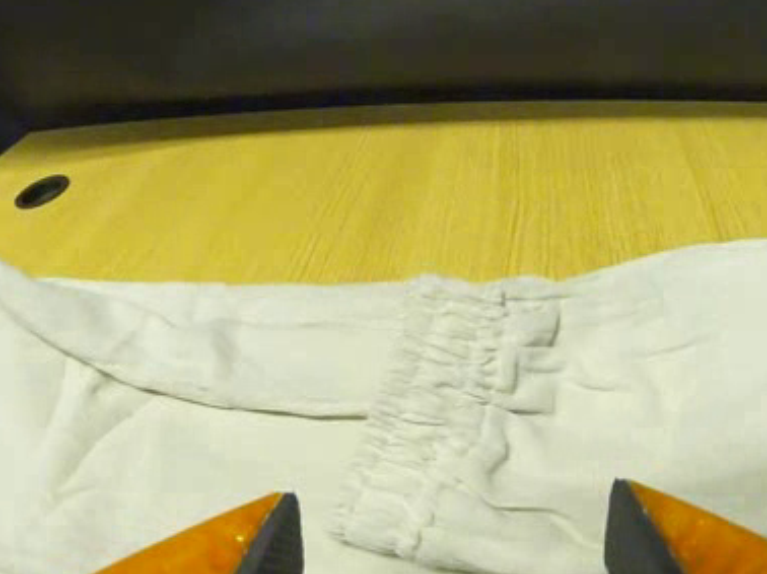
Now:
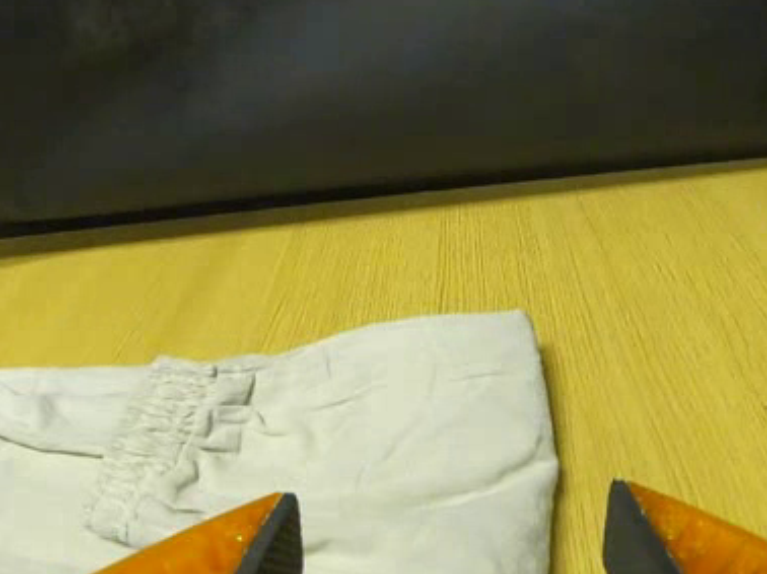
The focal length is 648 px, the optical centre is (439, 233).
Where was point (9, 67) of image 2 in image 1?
out of view
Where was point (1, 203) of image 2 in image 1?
[127, 82]
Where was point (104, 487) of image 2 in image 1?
[367, 474]
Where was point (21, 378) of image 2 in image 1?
[167, 298]
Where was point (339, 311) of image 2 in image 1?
[599, 229]
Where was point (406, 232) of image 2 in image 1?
[648, 146]
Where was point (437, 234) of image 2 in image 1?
[685, 151]
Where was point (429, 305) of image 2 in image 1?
[707, 230]
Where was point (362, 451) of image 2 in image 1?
[722, 410]
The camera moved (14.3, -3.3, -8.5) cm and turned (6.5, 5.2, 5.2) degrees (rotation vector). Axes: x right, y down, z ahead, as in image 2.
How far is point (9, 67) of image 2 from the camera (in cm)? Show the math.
Match in image 1: out of view, so can't triangulate
Estimated depth: about 51.7 cm
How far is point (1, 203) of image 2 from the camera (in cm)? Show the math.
Match in image 1: (127, 82)
Lens distortion: too large to triangulate
Estimated depth: about 61.1 cm
